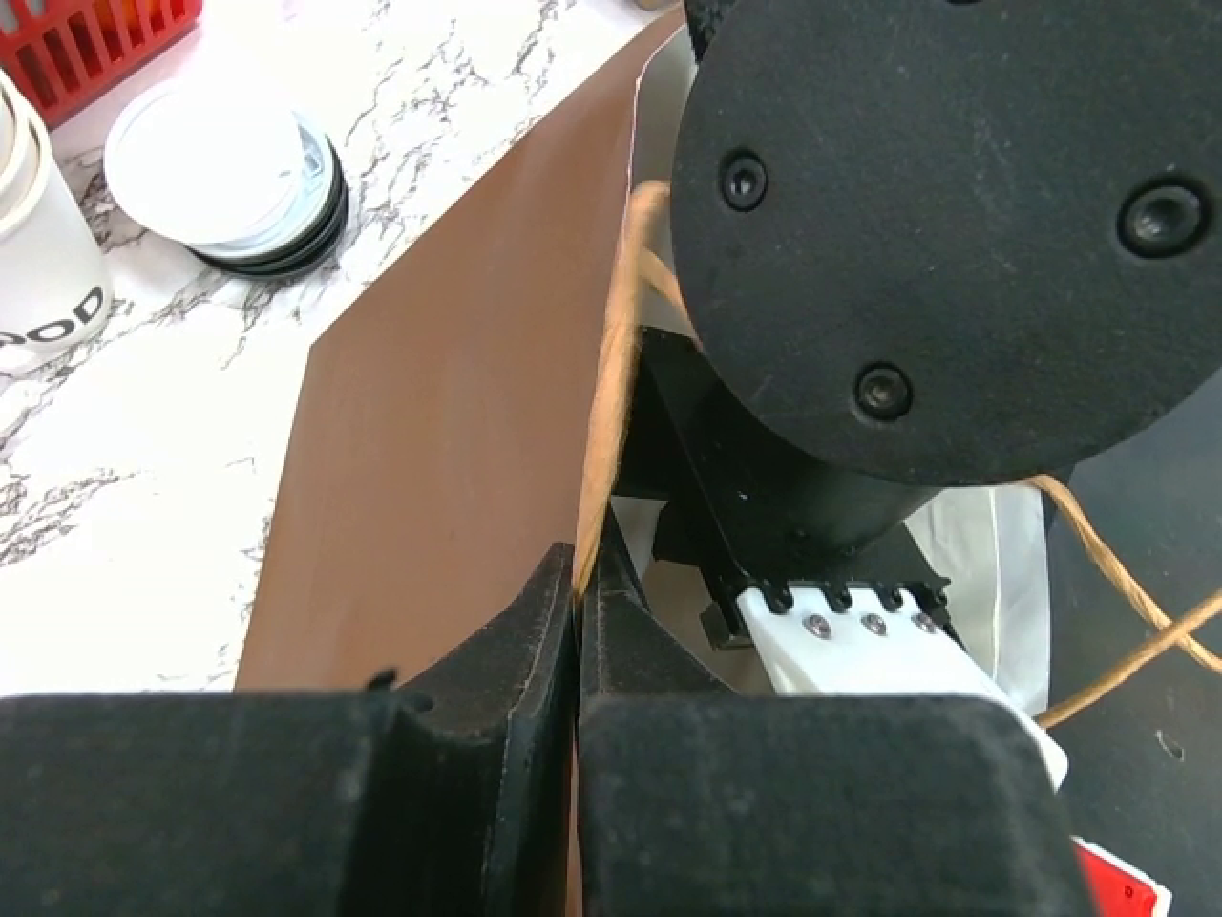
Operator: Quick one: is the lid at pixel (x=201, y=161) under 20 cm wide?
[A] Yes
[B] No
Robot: A
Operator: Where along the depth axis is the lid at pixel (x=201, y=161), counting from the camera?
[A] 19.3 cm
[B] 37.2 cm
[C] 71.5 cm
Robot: B
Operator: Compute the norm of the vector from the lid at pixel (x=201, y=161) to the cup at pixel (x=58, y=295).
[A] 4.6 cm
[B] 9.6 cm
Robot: B
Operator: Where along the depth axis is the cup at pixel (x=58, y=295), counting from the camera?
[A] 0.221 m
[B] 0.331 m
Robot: B
